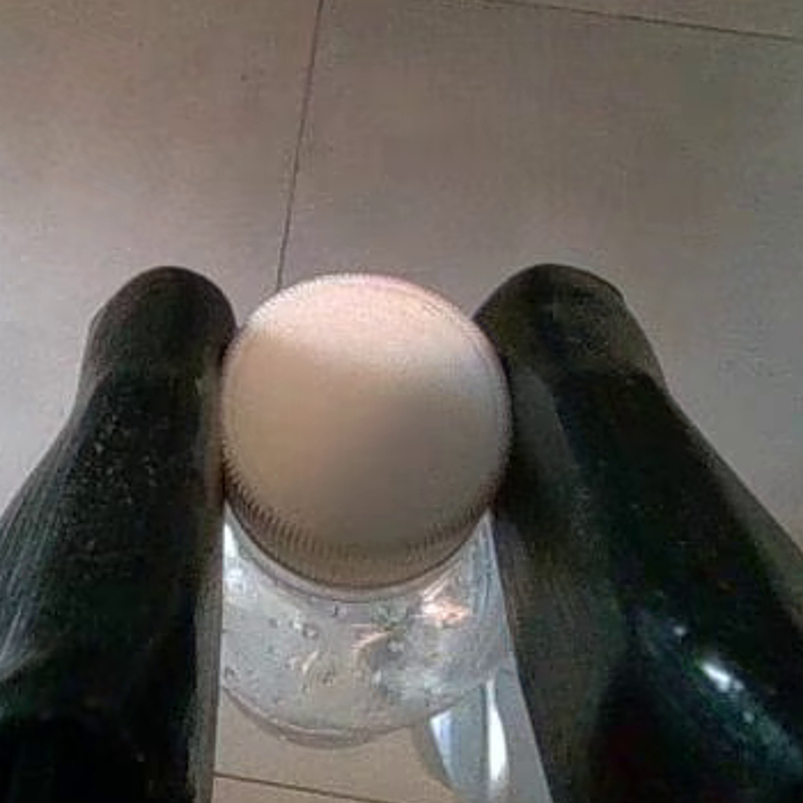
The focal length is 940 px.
Question: the white cap at pixel (x=365, y=411) how wide
Round it.
Answer: 1 inch

Question: What's the depth of the white cap at pixel (x=365, y=411) in this frame?
A) 2 inches
B) 5 inches
C) 3 inches
Answer: C)

